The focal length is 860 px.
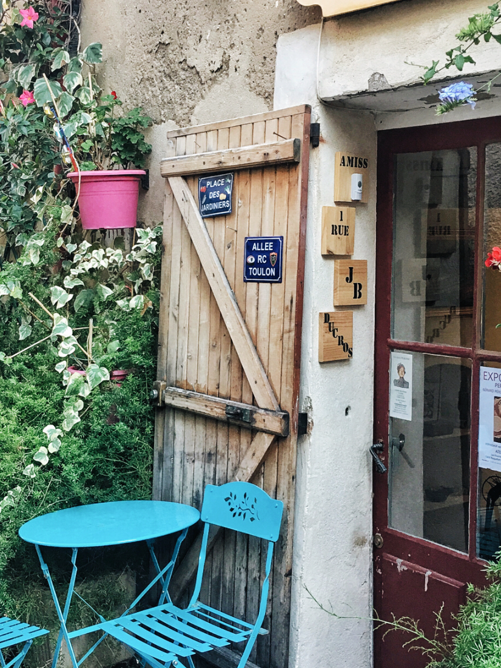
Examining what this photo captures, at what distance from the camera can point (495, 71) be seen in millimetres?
2985

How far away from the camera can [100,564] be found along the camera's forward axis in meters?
4.37

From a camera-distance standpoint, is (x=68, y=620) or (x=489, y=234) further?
(x=68, y=620)

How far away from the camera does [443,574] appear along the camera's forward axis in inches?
147

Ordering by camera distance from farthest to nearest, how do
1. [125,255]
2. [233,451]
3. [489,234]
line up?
[125,255]
[233,451]
[489,234]

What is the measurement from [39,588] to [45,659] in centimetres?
35

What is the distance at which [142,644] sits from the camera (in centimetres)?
347

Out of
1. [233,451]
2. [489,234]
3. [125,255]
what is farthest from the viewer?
[125,255]

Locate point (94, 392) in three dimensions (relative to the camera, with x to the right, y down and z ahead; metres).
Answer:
(-0.83, 0.31, 4.56)

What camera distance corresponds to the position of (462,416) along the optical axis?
12.0 feet

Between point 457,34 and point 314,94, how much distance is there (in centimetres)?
94

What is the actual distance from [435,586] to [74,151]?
119 inches

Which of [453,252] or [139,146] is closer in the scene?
[453,252]

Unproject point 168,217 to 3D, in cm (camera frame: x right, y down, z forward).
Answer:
(-44, -62, 455)

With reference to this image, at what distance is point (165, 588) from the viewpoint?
4148 millimetres

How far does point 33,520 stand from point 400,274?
2.06m

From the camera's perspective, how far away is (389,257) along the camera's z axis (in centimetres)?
397

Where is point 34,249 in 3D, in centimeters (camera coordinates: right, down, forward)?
(-126, -49, 500)

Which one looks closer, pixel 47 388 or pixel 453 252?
pixel 453 252

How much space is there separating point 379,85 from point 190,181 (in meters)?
1.26

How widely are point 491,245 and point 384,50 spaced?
2.91 ft

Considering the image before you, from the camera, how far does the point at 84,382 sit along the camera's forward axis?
451cm

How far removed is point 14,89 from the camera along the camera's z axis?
572 centimetres
